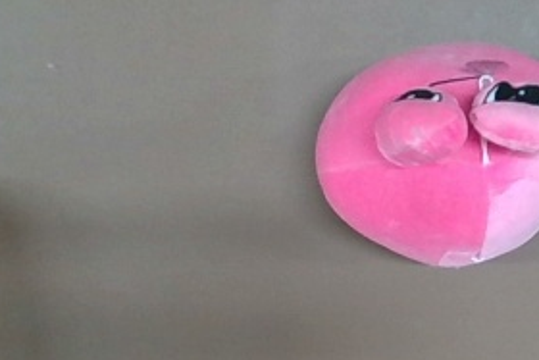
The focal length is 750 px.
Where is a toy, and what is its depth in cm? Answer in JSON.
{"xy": [451, 147], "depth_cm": 42.1}
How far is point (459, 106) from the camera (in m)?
0.430
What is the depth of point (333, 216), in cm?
60.6
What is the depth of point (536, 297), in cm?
61.1
